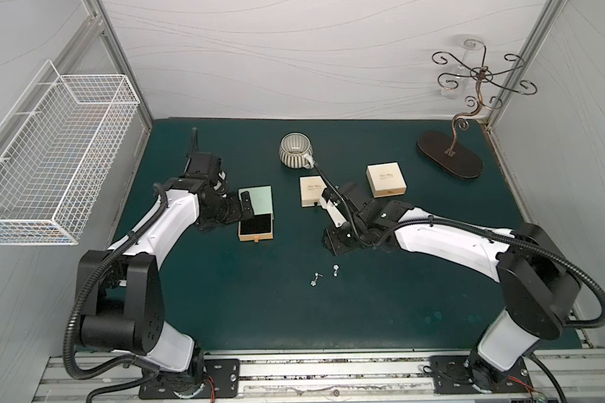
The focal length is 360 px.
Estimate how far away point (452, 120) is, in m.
1.056
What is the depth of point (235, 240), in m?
0.949
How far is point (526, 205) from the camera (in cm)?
109.2
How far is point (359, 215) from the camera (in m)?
0.682
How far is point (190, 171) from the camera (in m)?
0.730
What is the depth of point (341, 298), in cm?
87.1
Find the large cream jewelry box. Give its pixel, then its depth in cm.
(385, 180), 104.7 cm
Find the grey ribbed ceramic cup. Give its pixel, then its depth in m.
(299, 154), 1.055 m
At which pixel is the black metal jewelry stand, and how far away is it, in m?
(440, 148), 1.136 m
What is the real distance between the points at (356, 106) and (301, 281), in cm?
61.3
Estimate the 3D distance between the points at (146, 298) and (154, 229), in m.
0.103
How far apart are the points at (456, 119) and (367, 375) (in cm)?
70.6
